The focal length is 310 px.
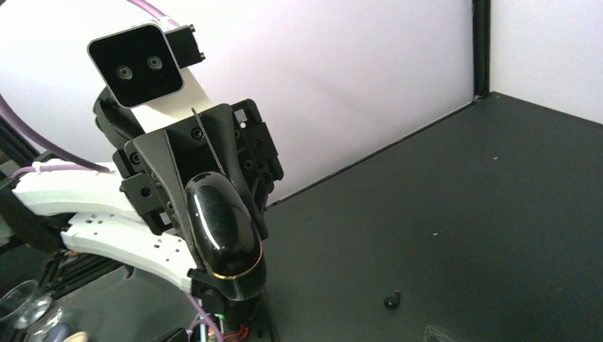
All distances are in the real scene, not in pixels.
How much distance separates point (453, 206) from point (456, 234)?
6.5 cm

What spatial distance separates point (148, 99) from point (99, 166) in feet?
0.770

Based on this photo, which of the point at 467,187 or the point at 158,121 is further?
the point at 467,187

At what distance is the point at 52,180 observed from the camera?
0.366 meters

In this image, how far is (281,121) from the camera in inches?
27.86

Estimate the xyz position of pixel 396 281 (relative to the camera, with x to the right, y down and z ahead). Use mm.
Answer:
(155, 171, 483)

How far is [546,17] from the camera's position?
601 millimetres

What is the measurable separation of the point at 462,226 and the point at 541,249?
0.356ft

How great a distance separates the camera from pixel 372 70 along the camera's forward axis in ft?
2.358

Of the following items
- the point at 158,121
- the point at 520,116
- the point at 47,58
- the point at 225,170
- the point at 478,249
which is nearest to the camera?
the point at 225,170

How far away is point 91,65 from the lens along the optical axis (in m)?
0.561

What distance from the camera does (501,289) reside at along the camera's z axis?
419mm

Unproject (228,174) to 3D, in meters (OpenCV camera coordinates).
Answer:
(-0.036, 0.002, 0.158)

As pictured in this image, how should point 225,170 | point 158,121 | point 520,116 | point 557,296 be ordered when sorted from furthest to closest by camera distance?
point 520,116, point 557,296, point 158,121, point 225,170

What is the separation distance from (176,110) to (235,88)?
1.507 ft

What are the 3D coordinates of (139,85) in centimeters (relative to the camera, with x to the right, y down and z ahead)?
(-9.5, -5.2, 18.4)

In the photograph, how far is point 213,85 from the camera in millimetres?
625

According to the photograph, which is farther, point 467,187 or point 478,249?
point 467,187

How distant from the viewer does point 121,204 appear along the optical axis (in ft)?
1.121

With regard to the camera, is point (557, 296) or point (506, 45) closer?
point (557, 296)

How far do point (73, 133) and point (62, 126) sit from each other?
0.072 ft

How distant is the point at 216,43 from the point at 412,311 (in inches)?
22.56

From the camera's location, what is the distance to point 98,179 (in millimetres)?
350
